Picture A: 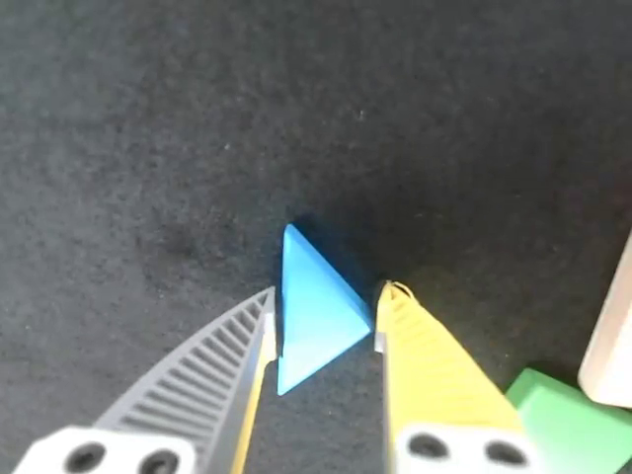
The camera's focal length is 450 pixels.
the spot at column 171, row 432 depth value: 8 cm
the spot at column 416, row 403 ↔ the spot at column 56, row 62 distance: 10 cm
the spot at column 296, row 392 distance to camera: 12 cm
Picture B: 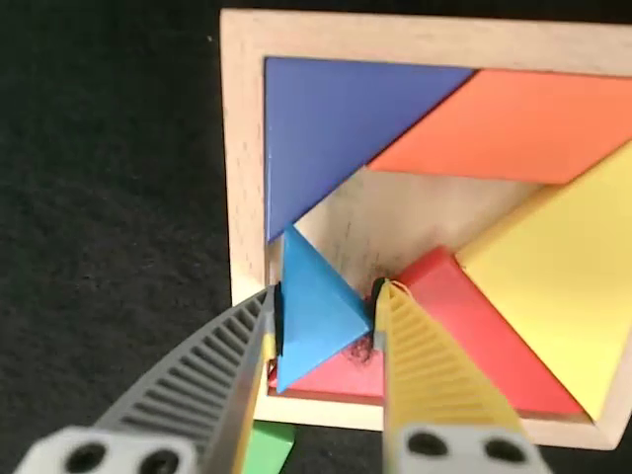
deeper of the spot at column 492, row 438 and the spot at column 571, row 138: the spot at column 571, row 138
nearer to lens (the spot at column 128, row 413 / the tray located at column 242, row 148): the spot at column 128, row 413
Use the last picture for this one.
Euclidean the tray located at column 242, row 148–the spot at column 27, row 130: 6 cm
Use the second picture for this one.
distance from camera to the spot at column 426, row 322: 11 cm
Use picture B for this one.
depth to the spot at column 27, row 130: 12 cm
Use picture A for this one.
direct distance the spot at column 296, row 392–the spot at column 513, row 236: 7 cm
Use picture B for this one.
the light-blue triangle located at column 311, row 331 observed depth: 12 cm
